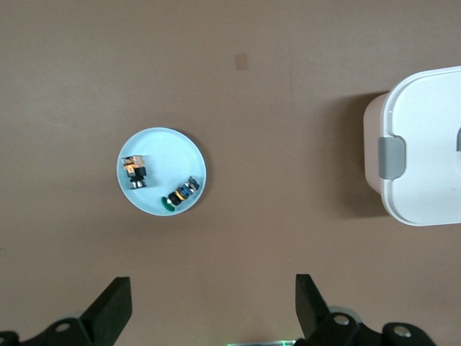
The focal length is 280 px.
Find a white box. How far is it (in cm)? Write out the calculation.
Position in the image: (426, 144)
Edge pixels: (412, 75), (412, 225)
Span in the image = 225 - 75 = 150 px
Actual span: about 22.6 cm
Depth = focal length * actual span / span in the image = 280 * 22.6 / 150 = 42.2 cm
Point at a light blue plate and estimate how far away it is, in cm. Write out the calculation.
Position in the image: (163, 141)
Edge pixels: (117, 171), (206, 171)
Span in the image = 206 - 117 = 89 px
Actual span: about 18.7 cm
Depth = focal length * actual span / span in the image = 280 * 18.7 / 89 = 58.8 cm
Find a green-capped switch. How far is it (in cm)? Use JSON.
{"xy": [180, 195], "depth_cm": 55.5}
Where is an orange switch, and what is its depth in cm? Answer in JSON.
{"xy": [142, 173], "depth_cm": 56.9}
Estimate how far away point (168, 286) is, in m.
0.64
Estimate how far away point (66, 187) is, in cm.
60.3
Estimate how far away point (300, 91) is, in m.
0.54
